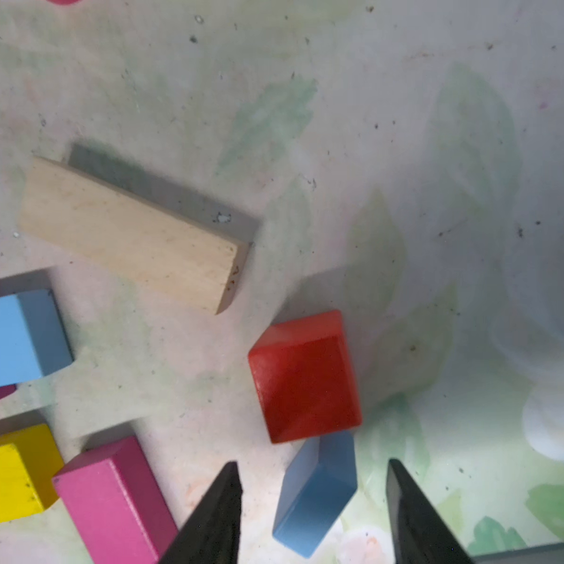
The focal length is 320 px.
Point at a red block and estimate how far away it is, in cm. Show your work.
Pixel: (300, 363)
Edge pixels: (257, 389), (352, 366)
Size in pixels = √((352 - 257)² + (389 - 366)²) = 98 px
Physical size ≈ 2.9 cm
Depth = focal length × physical size / size in pixels = 320 × 2.9 / 98 = 9.5 cm
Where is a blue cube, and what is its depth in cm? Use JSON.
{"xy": [11, 335], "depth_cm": 11.4}
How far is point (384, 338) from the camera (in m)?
0.12
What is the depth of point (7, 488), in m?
0.12
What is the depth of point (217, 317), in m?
0.12
